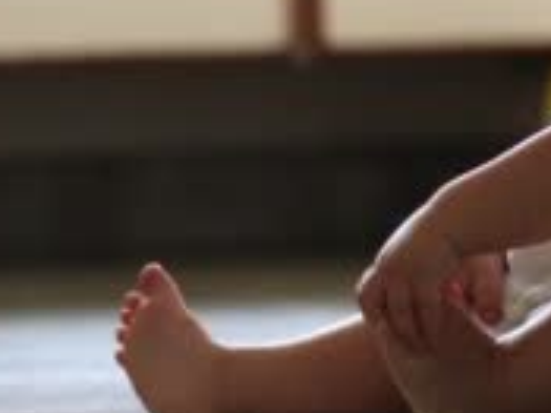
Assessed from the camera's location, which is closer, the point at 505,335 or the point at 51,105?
the point at 505,335

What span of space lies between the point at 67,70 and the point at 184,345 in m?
3.53

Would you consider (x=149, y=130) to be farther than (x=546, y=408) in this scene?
Yes

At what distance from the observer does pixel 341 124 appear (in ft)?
21.1

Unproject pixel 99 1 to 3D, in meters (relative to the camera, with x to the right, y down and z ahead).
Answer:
(-0.19, -0.22, 5.93)

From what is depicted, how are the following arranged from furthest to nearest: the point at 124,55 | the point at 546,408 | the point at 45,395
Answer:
the point at 124,55, the point at 45,395, the point at 546,408

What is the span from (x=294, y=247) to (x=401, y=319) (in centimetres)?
377

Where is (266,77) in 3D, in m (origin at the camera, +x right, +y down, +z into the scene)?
(-0.01, -0.15, 6.43)

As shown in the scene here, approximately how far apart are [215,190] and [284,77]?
160mm

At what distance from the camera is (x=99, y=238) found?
6312 mm

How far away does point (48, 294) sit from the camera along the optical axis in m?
4.82

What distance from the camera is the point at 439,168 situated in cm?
647

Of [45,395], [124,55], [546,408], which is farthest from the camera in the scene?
[124,55]

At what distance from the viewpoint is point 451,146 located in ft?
21.2

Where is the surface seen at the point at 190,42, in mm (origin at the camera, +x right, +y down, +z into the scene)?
(-91, -176, 5991)

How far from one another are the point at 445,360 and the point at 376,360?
8.7 inches

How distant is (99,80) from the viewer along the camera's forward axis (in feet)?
20.8

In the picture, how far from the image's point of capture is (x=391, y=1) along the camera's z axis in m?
6.02

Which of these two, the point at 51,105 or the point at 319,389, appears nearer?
the point at 319,389

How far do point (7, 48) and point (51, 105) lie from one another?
0.44 m

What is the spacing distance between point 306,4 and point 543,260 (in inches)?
138

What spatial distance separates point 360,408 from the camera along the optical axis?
2.57 meters

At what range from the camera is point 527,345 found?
237 centimetres
